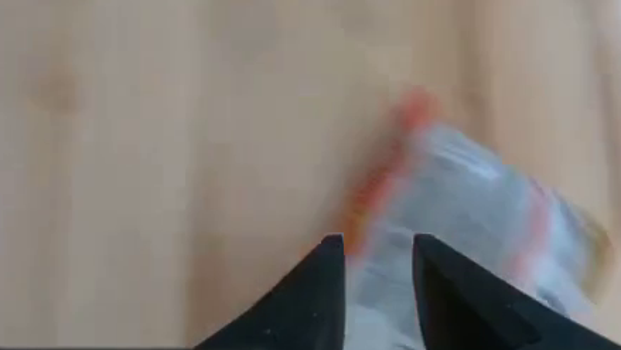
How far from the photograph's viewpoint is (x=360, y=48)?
207 mm

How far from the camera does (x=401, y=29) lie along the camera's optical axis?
21.2cm

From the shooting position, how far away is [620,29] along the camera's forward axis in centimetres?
23.6

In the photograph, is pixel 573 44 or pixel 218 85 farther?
pixel 573 44

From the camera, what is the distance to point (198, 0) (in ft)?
0.65

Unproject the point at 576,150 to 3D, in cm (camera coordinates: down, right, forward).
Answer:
(-1.2, 13.2, 21.8)

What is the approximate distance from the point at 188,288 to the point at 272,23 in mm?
116

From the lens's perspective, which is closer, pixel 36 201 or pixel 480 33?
pixel 36 201

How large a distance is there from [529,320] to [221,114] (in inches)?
5.97

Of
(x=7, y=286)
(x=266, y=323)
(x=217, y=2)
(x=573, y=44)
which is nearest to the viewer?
(x=266, y=323)

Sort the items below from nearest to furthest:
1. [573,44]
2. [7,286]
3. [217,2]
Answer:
[7,286]
[217,2]
[573,44]

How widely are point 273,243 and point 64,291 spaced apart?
0.251ft

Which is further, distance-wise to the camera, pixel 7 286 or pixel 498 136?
pixel 498 136

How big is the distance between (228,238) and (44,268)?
0.07 meters

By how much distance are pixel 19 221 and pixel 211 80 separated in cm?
8.8

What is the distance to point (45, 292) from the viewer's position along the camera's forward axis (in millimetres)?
169

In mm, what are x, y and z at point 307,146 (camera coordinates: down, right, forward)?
(-12, -1, 195)

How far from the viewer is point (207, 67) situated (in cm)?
19.3

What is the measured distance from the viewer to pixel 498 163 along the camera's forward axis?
0.18 m

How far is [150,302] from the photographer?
17.4 centimetres

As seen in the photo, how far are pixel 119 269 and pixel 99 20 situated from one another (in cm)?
9.9

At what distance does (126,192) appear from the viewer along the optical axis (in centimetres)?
17.9

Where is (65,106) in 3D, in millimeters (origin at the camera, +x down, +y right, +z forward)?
(-26, -93, 181)
